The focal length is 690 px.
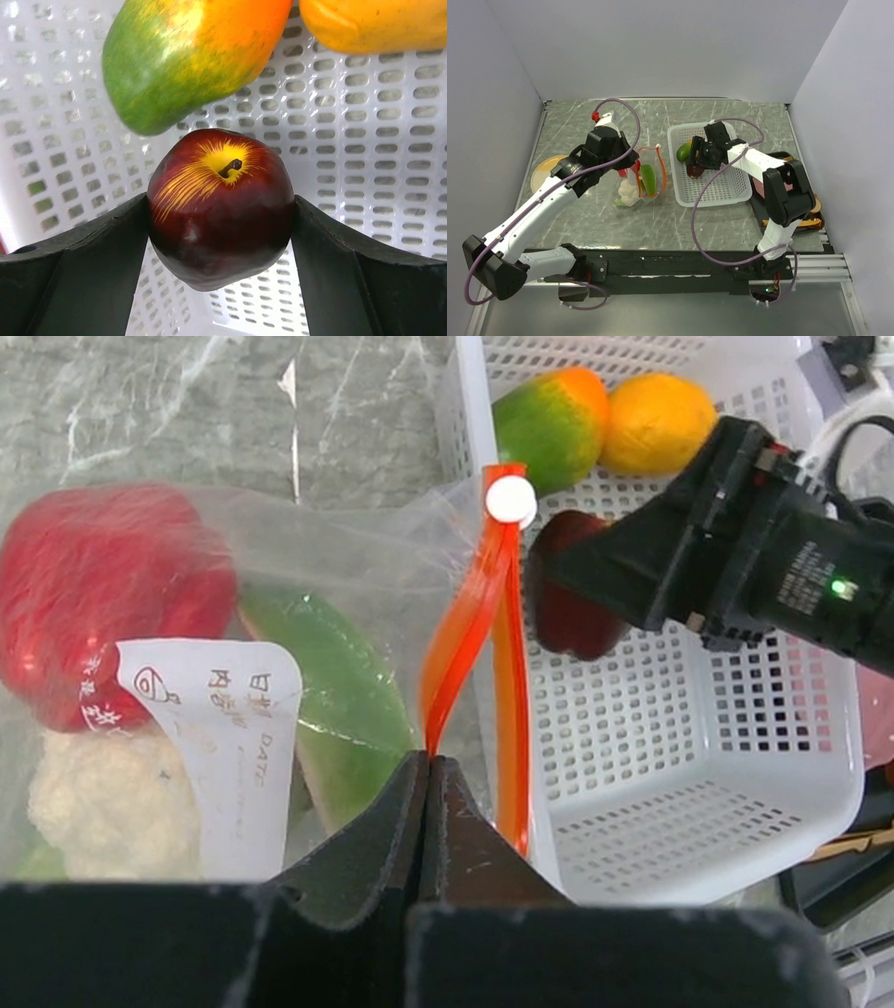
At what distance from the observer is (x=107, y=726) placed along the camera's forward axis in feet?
0.850

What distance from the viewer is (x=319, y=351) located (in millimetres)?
397

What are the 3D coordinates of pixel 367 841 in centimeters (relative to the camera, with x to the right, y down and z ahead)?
(-1.1, 2.3, 9.5)

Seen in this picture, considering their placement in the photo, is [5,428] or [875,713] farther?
[875,713]

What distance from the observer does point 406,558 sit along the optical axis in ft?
1.292

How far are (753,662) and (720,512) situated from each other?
0.704ft

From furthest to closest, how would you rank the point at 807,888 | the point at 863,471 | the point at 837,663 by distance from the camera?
the point at 863,471
the point at 807,888
the point at 837,663

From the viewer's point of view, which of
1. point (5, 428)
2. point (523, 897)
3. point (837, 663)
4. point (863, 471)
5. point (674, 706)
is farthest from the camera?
point (863, 471)

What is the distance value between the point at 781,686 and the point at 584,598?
198 mm

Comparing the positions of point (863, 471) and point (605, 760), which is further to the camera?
point (863, 471)

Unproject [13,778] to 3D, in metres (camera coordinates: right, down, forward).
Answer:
(-0.199, 0.049, 0.317)

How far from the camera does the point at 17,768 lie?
31.8cm

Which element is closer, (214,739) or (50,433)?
(214,739)

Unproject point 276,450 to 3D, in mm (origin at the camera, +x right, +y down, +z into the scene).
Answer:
(-93, -121, 383)

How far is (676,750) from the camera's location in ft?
1.646

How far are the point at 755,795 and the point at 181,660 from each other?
388 millimetres

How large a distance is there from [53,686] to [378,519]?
21.0 centimetres

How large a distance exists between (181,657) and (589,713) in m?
0.295

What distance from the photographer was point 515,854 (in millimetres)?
91

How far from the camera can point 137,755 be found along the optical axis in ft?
0.868

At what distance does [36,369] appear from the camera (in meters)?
0.331

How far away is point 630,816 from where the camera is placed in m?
0.448

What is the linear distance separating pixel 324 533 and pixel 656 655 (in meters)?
0.253
